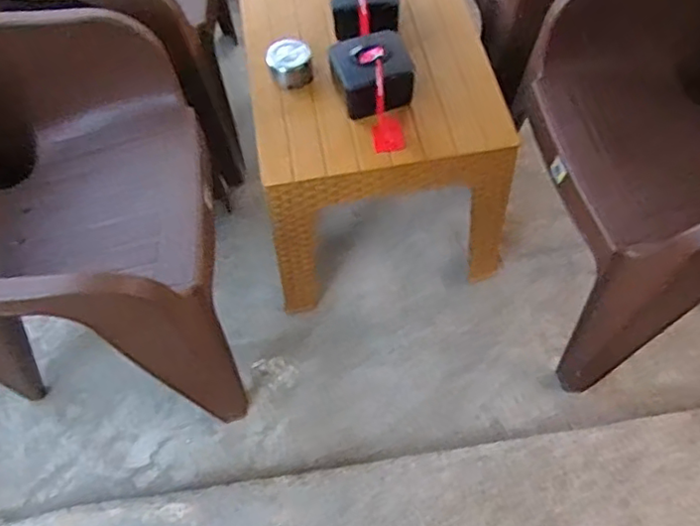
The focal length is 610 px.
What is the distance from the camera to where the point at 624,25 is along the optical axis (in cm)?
116.2

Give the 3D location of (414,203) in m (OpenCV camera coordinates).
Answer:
(0.168, -0.152, 1.566)

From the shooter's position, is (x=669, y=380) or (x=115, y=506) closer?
(x=115, y=506)

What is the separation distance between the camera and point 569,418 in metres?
1.247

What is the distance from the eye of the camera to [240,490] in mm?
1121

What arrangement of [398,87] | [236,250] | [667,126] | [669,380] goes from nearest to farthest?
1. [398,87]
2. [667,126]
3. [669,380]
4. [236,250]

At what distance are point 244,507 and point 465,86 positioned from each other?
2.854 feet

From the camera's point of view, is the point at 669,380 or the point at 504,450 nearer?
the point at 504,450

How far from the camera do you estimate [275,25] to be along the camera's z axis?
47.95 inches

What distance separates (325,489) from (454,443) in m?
0.286

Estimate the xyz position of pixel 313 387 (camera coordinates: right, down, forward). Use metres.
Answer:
(-0.077, 0.265, 1.290)

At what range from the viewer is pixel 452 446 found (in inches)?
47.98

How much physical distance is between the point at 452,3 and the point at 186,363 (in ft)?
2.867

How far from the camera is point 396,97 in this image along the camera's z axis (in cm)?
105.7

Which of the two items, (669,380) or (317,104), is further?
(669,380)

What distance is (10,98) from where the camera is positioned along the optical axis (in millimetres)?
1134

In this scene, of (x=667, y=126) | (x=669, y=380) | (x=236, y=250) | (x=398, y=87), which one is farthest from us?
(x=236, y=250)

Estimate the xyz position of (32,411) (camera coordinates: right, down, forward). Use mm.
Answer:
(-663, 309, 1264)

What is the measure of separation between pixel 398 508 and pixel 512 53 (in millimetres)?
919

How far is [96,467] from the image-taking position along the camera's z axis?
122.7 centimetres

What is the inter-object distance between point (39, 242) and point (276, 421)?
0.578 m

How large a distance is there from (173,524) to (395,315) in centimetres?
61.7

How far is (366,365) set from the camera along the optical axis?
130.5 centimetres
